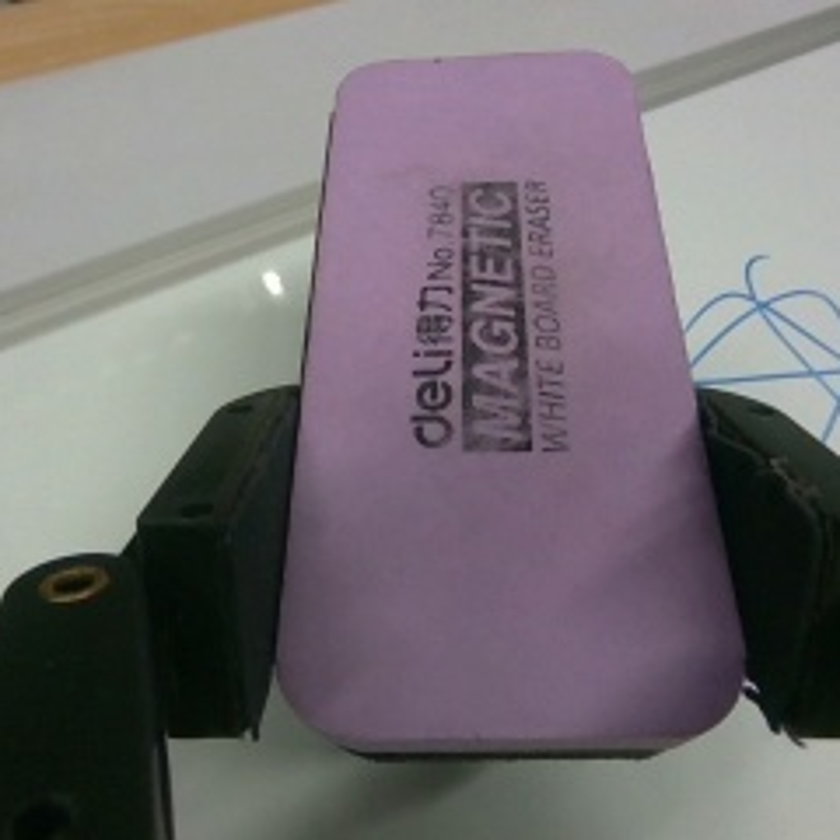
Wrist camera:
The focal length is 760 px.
Which side of the purple eraser needs a block so the scribble can't slide sideways into it, right or left, from the camera's view?
Answer:
right
To bring the purple eraser horizontally closer to the scribble, is moving it leftward in the image the wrong way?
Answer:
yes
Using screen coordinates where y increases downward, is the dy needed to move a cursor from the scribble to the purple eraser positive or negative?
Answer:
positive
